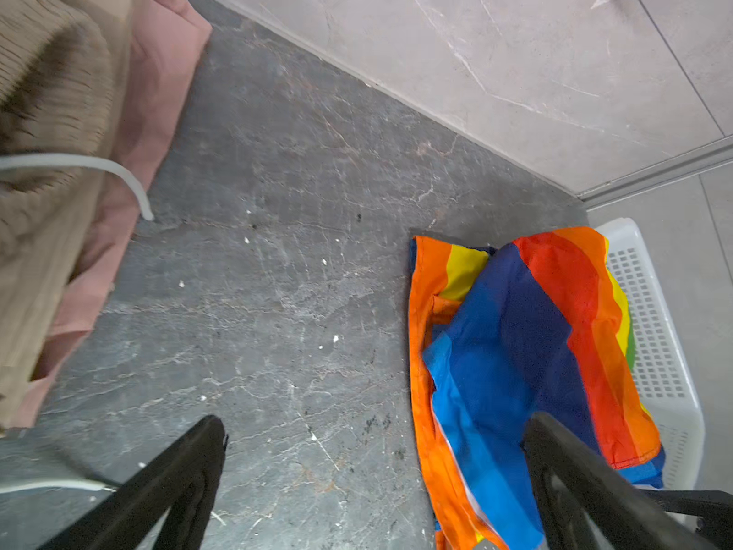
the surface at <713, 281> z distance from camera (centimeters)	53.6
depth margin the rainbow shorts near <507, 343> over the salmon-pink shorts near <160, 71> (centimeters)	11.2
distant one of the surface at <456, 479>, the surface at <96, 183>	surface at <456, 479>
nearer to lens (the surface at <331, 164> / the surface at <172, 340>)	surface at <172, 340>
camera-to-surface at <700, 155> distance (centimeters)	54.1
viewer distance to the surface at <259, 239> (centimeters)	27.0
